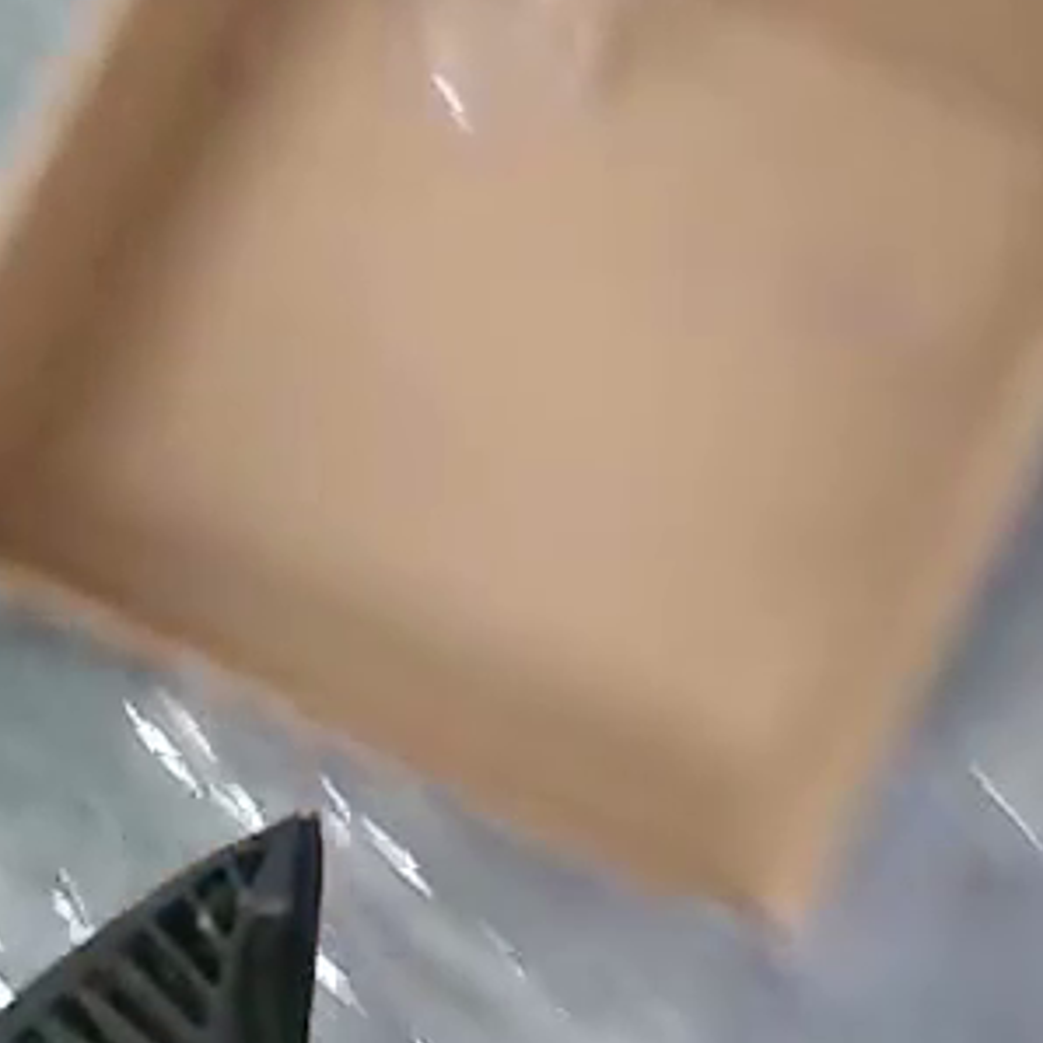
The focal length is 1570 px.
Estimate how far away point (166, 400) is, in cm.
34.2
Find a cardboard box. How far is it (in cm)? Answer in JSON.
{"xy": [589, 456], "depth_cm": 34.4}
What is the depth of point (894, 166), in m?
0.349
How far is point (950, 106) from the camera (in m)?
0.347
